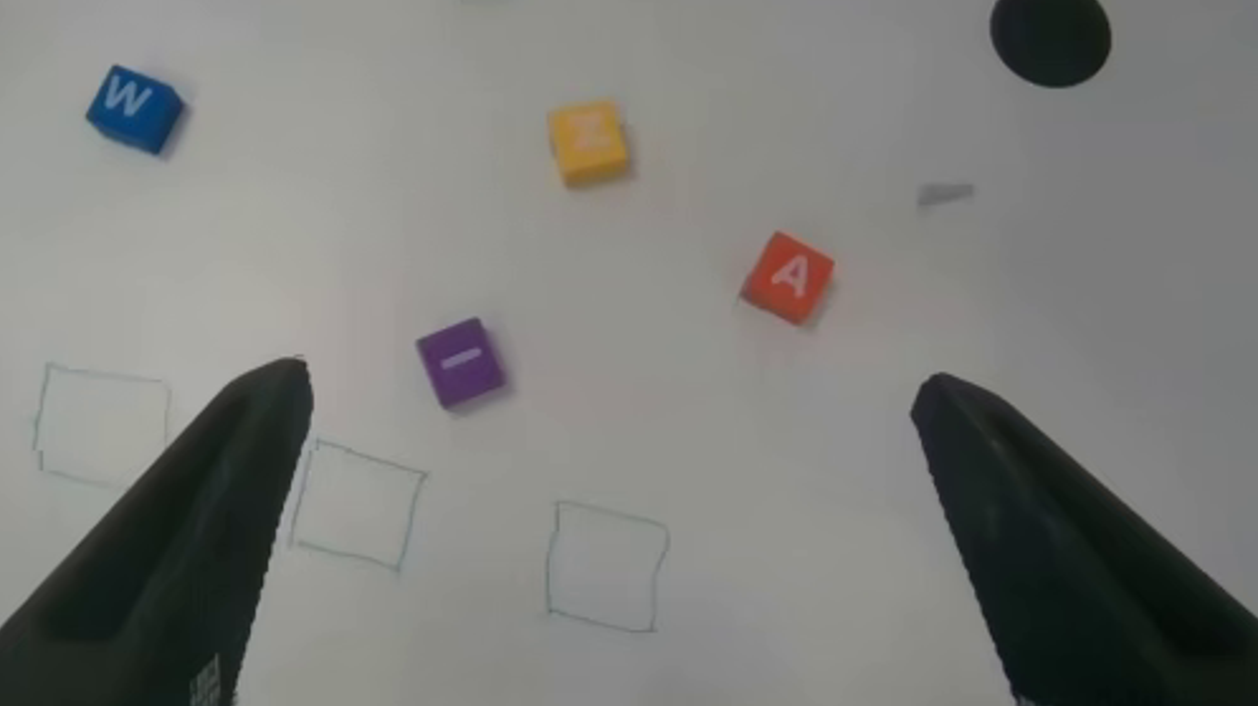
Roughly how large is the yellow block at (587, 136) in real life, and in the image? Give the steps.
Real span ≈ 3.4 cm
Edge pixels: (580, 104), (597, 177)
Span in the image = √((597 - 580)² + (177 - 104)²) = 75 px
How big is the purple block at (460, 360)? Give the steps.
Real span ≈ 3.0 cm
Edge pixels: (448, 330), (475, 396)
Span in the image = √((475 - 448)² + (396 - 330)²) = 71 px
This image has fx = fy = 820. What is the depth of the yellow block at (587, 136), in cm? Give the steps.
Depth = focal length × real span / span in the image = 820 × 3.4 / 75 = 37.2 cm
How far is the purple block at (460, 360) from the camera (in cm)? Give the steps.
Depth = focal length × real span / span in the image = 820 × 3.0 / 71 = 34.6 cm
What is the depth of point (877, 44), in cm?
39.4
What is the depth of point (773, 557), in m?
0.357
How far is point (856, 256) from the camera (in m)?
0.378
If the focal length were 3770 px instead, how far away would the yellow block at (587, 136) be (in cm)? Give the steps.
Depth = focal length × real span / span in the image = 3770 × 3.4 / 75 = 170.9 cm
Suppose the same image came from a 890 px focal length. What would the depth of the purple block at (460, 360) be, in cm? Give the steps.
Depth = focal length × real span / span in the image = 890 × 3.0 / 71 = 37.6 cm
